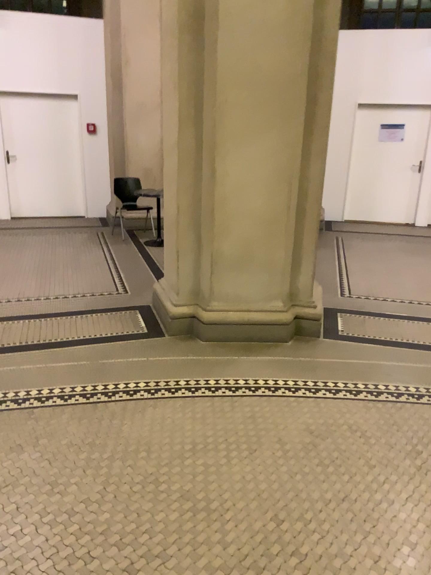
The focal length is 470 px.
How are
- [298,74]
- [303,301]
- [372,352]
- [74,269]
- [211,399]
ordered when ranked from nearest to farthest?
[211,399]
[298,74]
[372,352]
[303,301]
[74,269]

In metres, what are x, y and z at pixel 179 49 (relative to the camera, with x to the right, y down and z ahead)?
(-0.24, -1.57, 3.21)

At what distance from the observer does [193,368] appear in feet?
10.0

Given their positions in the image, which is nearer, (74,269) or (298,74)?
(298,74)

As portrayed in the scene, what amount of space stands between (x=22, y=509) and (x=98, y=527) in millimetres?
348

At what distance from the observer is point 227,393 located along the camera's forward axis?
9.41 ft

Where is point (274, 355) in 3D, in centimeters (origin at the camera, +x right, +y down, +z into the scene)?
(42, 52, 332)

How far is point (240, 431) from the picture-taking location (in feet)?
8.17

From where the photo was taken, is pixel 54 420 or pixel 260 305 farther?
pixel 260 305

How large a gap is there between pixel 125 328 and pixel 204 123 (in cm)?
164

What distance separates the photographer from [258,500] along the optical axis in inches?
79.2

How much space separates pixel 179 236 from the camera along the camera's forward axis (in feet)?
11.9

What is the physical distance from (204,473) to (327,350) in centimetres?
162

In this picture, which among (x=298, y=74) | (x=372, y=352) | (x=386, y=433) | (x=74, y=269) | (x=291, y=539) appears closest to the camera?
(x=291, y=539)

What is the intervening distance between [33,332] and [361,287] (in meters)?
3.18

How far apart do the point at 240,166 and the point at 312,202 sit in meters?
0.59

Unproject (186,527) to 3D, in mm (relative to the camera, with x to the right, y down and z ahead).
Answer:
(-111, 969, 1863)

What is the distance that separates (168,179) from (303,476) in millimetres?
2433

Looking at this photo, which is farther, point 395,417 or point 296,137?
point 296,137

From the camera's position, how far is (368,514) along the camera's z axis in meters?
1.96

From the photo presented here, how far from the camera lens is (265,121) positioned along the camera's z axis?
318 centimetres

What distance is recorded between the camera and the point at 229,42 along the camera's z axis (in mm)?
3023

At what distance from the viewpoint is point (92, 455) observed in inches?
89.4
